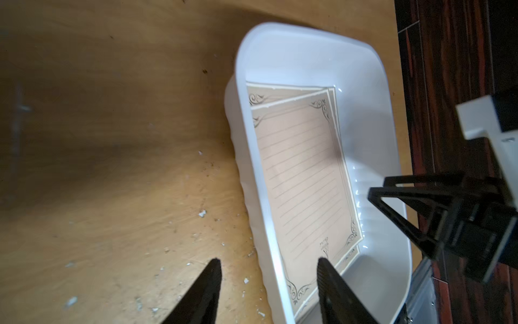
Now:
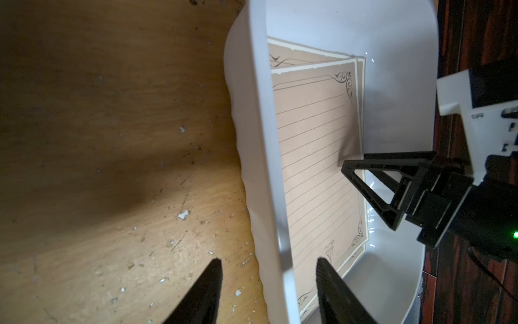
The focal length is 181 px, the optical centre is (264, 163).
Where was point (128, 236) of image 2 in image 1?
[166, 228]
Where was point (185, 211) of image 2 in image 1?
[203, 211]
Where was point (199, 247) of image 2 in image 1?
[214, 239]
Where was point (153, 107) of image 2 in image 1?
[181, 139]
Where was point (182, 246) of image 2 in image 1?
[201, 237]
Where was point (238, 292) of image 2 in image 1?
[246, 280]
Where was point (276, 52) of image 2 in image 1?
[261, 92]
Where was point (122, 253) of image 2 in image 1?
[162, 240]
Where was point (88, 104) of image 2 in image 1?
[144, 141]
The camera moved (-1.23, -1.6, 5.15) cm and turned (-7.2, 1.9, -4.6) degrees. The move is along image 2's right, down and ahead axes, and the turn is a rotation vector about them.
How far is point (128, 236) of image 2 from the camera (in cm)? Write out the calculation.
In image 1: (166, 228)
Lens distortion: small, but non-square pixels can throw off triangulation
Depth by eye ≈ 11.3 cm
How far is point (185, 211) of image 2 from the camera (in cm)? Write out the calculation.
In image 1: (203, 211)
Lens distortion: small
Without the rotation = (203, 211) rotated by (7.2, -1.9, 4.6) degrees = (195, 183)
Disparity in y = 183 - 211 = -28 px
Pixels from centre = 183 - 163 = 20 px
Depth = (focal length · move down - pixels from centre · move ahead) / disparity = (181 · (-1.6) - 20 · 5.15) / (-28) = (-289.6 - 103) / (-28) = -392.6 / (-28) = 14.0 cm
